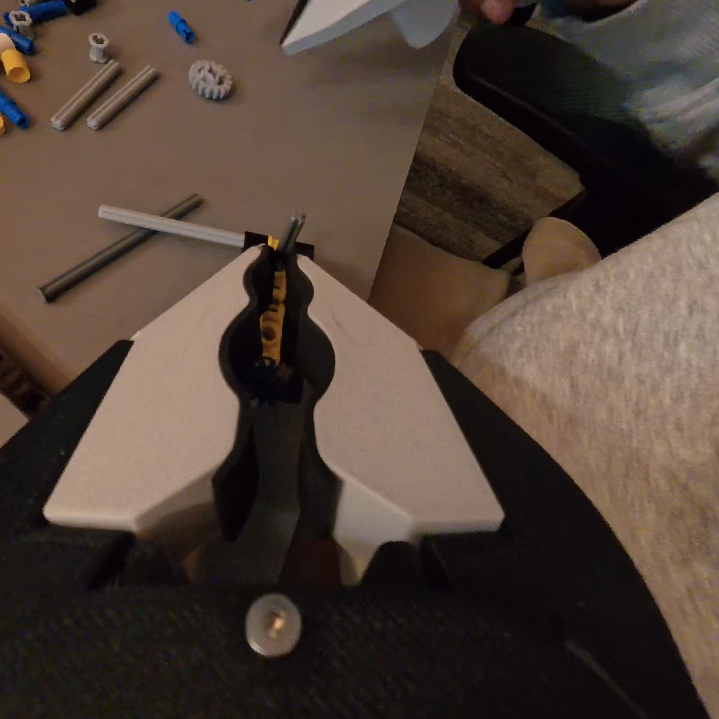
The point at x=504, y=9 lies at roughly 19.7 centimeters from the camera.
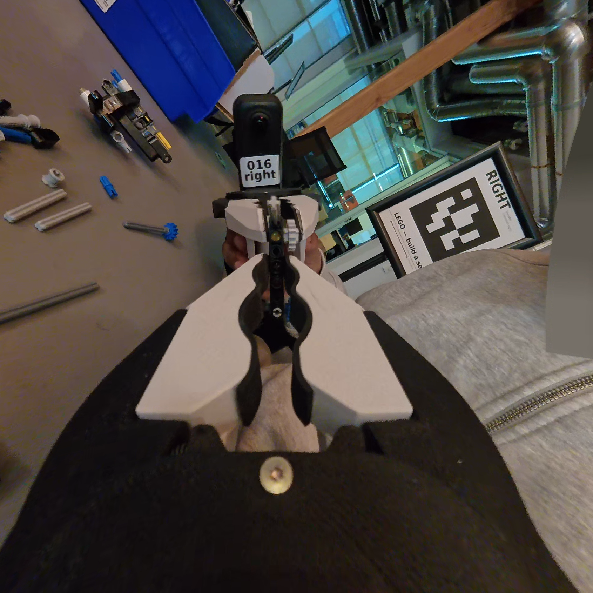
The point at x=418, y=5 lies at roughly 326.4 centimeters from the camera.
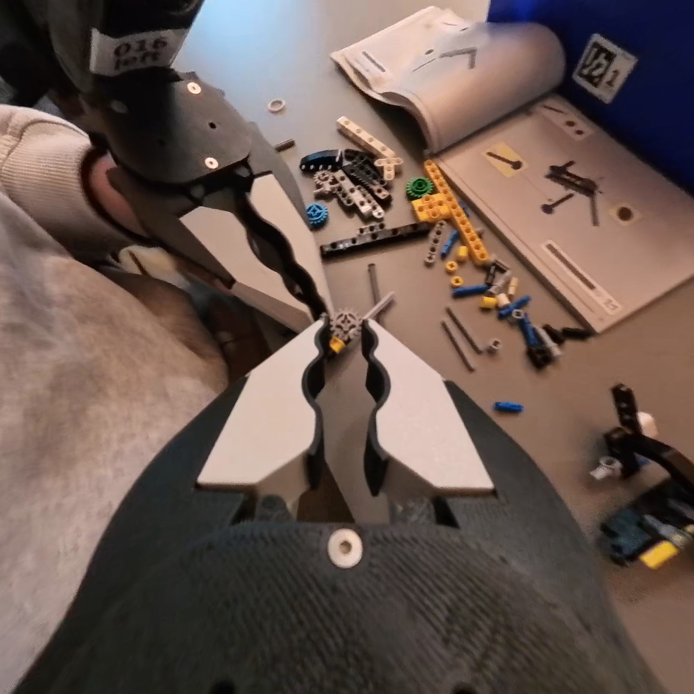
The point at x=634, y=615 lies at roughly 14.9 centimeters from the camera.
